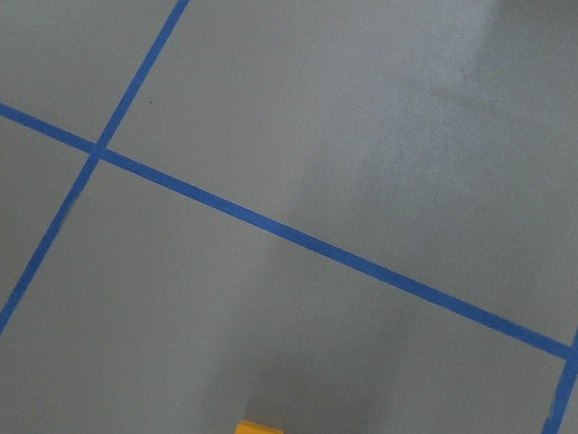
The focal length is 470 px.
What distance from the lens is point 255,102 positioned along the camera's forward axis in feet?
1.282

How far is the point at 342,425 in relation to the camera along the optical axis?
0.326m

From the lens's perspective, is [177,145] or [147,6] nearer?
[177,145]

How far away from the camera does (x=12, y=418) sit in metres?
0.350

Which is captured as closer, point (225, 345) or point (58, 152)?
point (225, 345)

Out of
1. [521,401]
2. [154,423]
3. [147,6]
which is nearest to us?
[521,401]

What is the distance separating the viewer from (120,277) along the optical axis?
36.7cm

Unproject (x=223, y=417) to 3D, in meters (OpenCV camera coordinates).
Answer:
(-0.047, 0.145, 0.335)

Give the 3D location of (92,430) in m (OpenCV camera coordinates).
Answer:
(-0.145, 0.157, 0.342)

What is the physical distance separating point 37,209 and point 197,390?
0.651 feet

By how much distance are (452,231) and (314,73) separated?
0.171m

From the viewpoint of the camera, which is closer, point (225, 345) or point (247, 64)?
point (225, 345)

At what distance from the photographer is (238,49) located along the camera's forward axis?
40.4cm

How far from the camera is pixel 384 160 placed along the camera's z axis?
0.368m

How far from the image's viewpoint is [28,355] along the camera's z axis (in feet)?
1.180

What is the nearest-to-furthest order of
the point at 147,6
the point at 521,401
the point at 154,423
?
1. the point at 521,401
2. the point at 154,423
3. the point at 147,6

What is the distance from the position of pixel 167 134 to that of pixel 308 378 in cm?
22.5

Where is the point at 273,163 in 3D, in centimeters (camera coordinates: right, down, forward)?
(-1.2, -4.3, 37.7)

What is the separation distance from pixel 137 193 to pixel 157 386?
15.2 cm

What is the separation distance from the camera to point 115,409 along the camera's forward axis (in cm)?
34.4

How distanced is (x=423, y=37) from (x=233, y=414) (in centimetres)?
33.3

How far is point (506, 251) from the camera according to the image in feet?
1.124

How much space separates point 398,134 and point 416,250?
94 mm
